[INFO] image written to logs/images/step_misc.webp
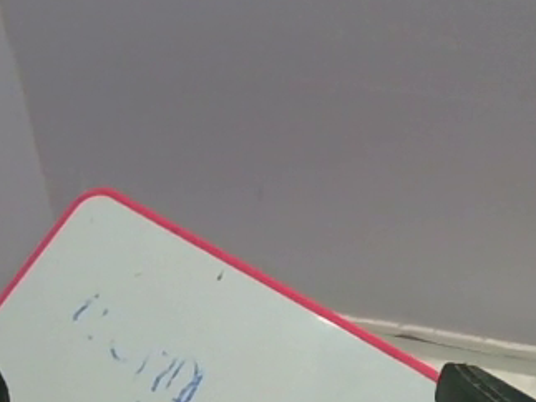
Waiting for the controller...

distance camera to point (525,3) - 48.9 cm
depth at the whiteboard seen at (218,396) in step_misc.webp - 43.4 cm
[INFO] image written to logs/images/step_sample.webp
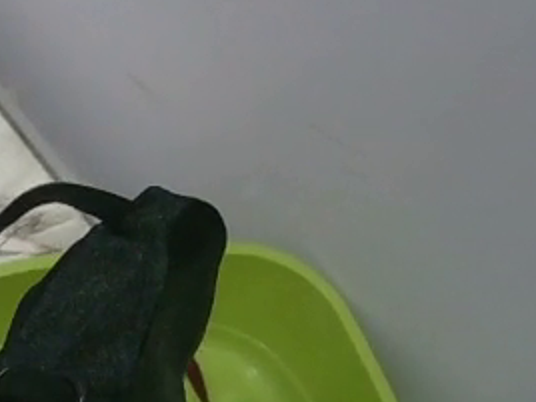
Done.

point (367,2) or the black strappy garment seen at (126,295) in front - The black strappy garment seen at (126,295)
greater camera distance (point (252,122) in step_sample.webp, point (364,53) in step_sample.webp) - Point (252,122) in step_sample.webp
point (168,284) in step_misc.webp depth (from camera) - 48.5 cm
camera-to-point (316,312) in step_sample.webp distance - 50.1 cm
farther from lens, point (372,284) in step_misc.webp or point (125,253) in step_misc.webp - Point (372,284) in step_misc.webp
